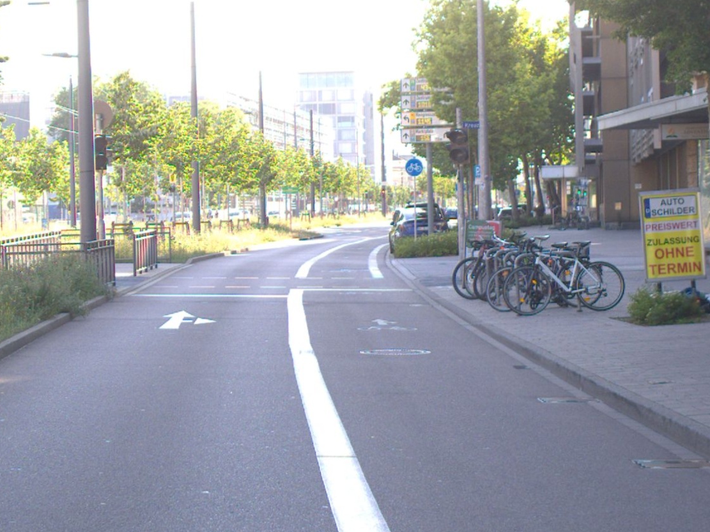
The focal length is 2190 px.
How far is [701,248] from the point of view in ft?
104

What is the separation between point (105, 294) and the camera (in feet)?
116

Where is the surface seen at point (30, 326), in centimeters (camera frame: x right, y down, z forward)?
(-374, 69, 2506)

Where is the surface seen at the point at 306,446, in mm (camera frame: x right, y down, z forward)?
(-328, 1204, 14707)

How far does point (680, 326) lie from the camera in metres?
25.4

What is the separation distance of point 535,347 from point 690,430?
9.31 metres

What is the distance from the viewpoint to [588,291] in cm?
3059

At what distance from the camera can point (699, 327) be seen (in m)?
25.3

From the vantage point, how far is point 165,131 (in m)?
61.3

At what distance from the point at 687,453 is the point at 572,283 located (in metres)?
16.2

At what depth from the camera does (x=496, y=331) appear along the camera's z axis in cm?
2777

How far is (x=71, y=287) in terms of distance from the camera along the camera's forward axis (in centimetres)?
2895

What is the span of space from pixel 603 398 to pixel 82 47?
83.6 ft

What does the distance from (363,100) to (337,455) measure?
199 feet

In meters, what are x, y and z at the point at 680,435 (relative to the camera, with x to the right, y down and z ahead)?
(2.30, 1.19, 15.63)

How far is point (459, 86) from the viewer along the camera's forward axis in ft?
243
